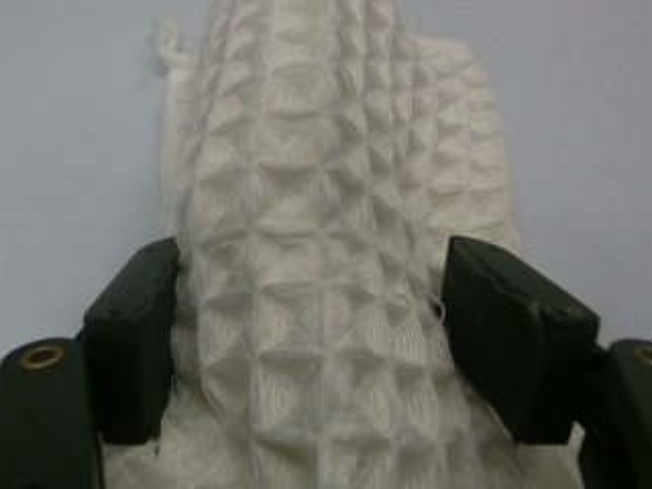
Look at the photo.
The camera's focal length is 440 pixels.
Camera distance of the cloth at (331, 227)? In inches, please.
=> 3.1 in
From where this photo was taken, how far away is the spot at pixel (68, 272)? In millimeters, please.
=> 115 mm
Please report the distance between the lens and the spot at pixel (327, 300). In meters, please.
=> 0.073 m
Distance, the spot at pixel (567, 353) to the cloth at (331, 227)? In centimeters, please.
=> 4.2 cm
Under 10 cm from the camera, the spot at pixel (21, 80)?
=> No
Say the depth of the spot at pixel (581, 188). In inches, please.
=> 5.6 in
